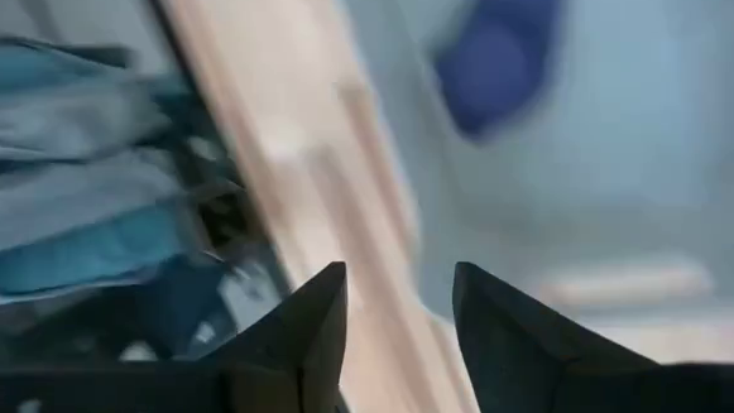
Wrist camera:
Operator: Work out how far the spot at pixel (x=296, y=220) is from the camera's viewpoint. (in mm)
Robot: About 287 millimetres.
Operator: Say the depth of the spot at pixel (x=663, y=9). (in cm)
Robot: About 16.5 centimetres.
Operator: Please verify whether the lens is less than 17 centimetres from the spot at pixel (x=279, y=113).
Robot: No.
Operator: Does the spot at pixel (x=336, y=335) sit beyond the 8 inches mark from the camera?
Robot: No.
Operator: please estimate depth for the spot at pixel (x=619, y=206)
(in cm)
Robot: About 19.4 centimetres.
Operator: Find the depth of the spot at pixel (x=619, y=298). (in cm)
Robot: About 20.7 centimetres.
